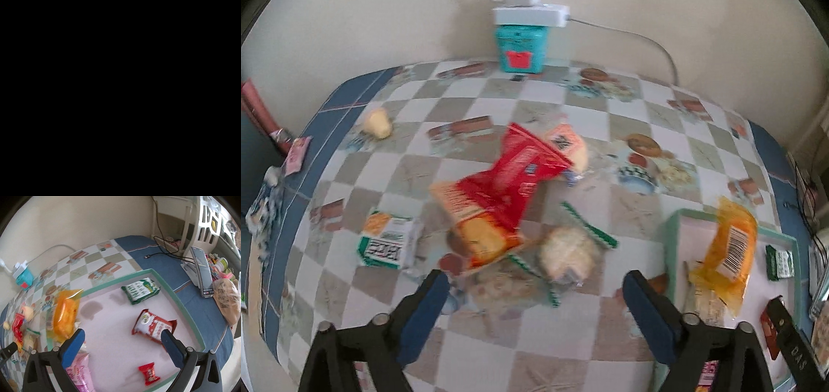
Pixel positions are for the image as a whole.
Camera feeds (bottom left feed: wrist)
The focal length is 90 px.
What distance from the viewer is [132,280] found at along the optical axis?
221 millimetres

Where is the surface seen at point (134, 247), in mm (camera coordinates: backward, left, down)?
(-336, -51, -230)

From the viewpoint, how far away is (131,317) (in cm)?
18.8

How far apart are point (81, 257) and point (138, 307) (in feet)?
1.033

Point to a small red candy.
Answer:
(149, 374)

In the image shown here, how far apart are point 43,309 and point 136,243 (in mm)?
455

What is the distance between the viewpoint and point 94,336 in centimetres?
17.0

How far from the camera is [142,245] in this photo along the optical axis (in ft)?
1.127

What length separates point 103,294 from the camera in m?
0.219

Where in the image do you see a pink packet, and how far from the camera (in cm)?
(81, 374), 10.6 cm

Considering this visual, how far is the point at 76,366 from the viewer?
0.111 meters

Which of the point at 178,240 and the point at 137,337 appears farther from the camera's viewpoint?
the point at 178,240

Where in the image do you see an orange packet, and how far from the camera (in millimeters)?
(66, 312), 143 millimeters

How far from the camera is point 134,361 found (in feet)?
0.470

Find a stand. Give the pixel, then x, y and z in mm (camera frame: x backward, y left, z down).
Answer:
(190,273), at (-245, -238, -100)

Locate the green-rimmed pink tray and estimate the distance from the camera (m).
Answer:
[186,313], 0.155 m

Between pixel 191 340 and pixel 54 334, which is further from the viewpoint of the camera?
pixel 191 340

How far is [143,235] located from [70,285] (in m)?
0.493

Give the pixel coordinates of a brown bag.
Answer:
(227,300)

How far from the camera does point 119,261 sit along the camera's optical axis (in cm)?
28.3

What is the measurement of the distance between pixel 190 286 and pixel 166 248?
0.734 ft

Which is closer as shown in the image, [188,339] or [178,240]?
[188,339]

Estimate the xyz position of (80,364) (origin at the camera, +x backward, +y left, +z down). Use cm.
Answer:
(-11.7, 6.9, 10.2)
